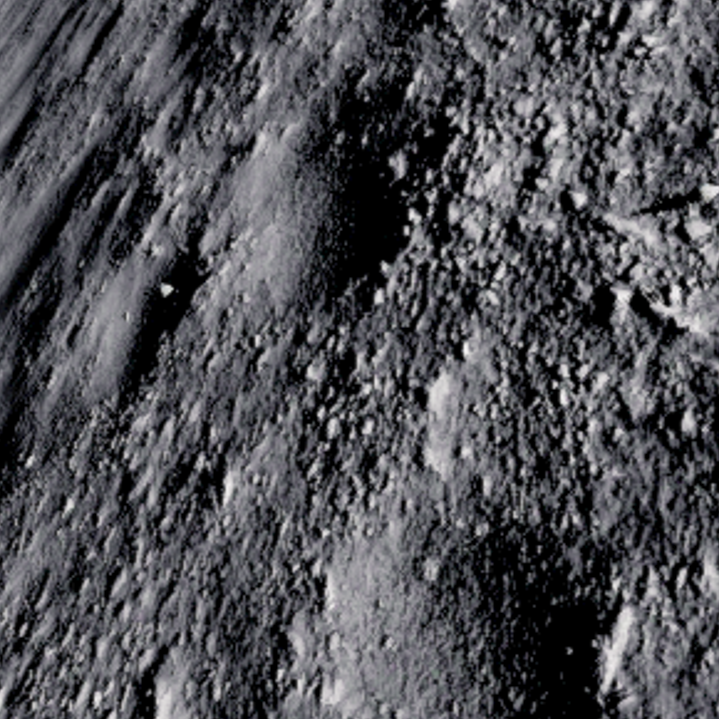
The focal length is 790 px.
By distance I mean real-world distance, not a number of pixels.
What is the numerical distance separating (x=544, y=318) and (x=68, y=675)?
1719 millimetres

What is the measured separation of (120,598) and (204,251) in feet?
4.26

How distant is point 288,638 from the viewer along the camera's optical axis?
187 cm

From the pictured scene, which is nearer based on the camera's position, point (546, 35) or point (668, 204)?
point (668, 204)

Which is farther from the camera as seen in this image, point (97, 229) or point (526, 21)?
point (97, 229)

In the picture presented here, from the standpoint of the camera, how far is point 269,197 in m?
2.88

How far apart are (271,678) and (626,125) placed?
59.0 inches

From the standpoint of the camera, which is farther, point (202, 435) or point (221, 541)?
point (202, 435)

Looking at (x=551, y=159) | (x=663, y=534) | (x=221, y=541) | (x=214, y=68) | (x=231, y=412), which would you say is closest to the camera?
(x=663, y=534)

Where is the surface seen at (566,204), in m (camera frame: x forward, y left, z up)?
(1.87, -0.48, 0.37)

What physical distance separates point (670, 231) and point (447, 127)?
0.87 metres

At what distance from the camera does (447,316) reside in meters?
1.97

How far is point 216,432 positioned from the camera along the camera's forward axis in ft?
7.96

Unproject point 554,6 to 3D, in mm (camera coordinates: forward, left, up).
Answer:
(2225, -558, 1027)

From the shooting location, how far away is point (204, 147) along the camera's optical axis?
352cm

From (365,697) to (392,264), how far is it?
1078mm

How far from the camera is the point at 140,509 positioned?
2526mm

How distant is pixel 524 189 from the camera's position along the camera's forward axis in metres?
1.98

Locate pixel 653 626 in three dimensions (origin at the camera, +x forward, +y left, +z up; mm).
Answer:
(1362, -461, -413)

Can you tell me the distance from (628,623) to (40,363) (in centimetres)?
301

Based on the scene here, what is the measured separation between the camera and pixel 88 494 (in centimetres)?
279

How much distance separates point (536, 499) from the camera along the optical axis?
5.24 ft

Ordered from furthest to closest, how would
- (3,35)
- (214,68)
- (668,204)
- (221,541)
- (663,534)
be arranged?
(3,35)
(214,68)
(221,541)
(668,204)
(663,534)
